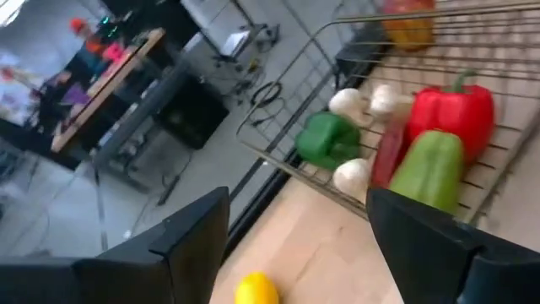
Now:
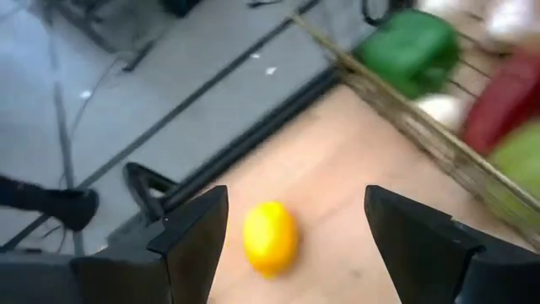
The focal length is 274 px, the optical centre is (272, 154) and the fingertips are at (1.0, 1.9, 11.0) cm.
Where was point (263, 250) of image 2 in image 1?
out of view
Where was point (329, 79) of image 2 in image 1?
[281, 173]
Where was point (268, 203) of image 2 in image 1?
[252, 274]
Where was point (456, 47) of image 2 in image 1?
[351, 127]
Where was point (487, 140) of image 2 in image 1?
[387, 178]
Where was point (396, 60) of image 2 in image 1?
[313, 145]
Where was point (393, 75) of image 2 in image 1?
[316, 156]
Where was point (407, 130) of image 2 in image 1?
[341, 192]
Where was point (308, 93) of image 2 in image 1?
[271, 185]
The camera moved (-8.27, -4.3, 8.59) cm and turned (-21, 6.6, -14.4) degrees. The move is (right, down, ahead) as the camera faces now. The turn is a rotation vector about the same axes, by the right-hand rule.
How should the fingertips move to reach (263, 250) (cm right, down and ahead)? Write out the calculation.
Match in image 1: out of view, so can't triangulate
Estimated depth ≈ 23.8 cm
Right of the camera = (x - centre x) * depth / focal length = (263 - 272) * 23.8 / 274 = -0.8 cm
Down from the camera = (y - centre y) * depth / focal length = (250 - 154) * 23.8 / 274 = 8.3 cm
From the fingertips = (right, down, depth) - fingertips = (-0.8, 8.3, 23.8) - (1.0, 1.9, 11.0) = (-1.8, 6.4, 12.8) cm
Between the fingers? no
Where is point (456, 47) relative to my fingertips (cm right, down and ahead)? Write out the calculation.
Match in image 1: (351, 127)
Lens distortion: small
Corrected for the turn = (351, 127) rotated by (21, -6.6, 14.4) degrees = (341, 39)
Parallax in x = 341 - 456 = -115 px
Pixels from centre = 341 - 272 = 69 px
Depth = (focal length * move right - pixels from centre * move ahead) / parallax = (274 * (-8.27) - 69 * 8.59) / (-115) = (-2265.98 - 592.71) / (-115) = -2858.69 / (-115) = 24.9 cm
Right of the camera ≈ 16.9 cm
Down from the camera ≈ -9.8 cm
From the fingertips = (right, down, depth) - fingertips = (16.9, -9.8, 24.9) - (1.0, 1.9, 11.0) = (15.9, -11.7, 13.9) cm
Between the fingers? no
